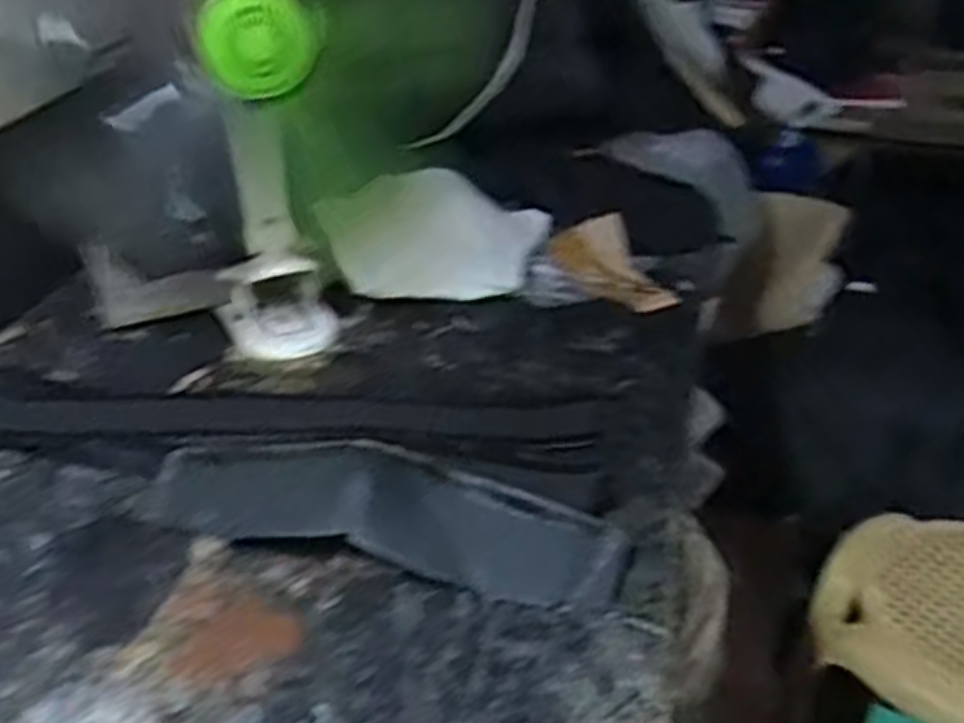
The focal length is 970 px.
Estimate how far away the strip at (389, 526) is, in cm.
65.1
